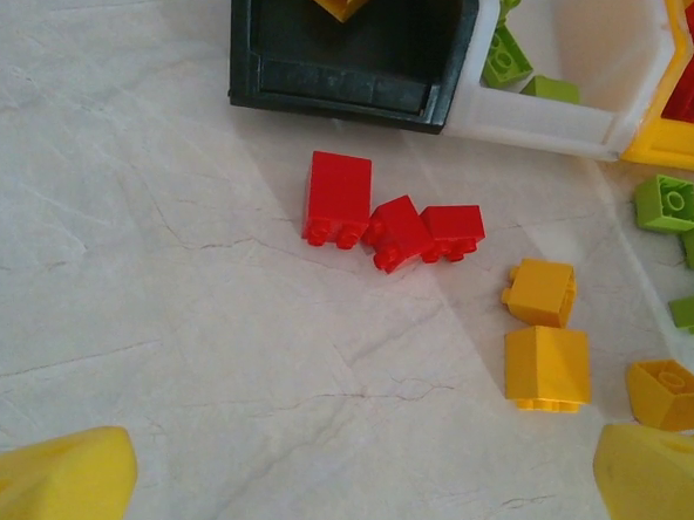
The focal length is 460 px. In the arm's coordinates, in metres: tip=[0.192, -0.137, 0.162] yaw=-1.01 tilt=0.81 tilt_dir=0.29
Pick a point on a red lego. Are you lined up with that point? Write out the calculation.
Red lego: at (339, 186)
Where the gripper would land if it went straight down: (281, 436)
Error right in the picture ≈ 0.019 m
Error up in the picture ≈ 0.123 m
Picture right, in the arm's axes = (cos(yaw), sin(yaw)) = (cos(-1.01), sin(-1.01)) = (0.532, -0.847)
Picture up, in the arm's axes = (-sin(yaw), cos(yaw)) = (0.847, 0.532)
Move = error right × picture right + error up × picture up = 0.019 × (0.532, -0.847) + 0.123 × (0.847, 0.532) = (0.114, 0.049) m
Goal = tip + move = (0.192, -0.137) + (0.114, 0.049) = (0.306, -0.088) m
Length of the move = √(0.114² + 0.049²) = 0.124 m
Lined up (within 0.02 m)? 0.124 ≥ 0.02, so no
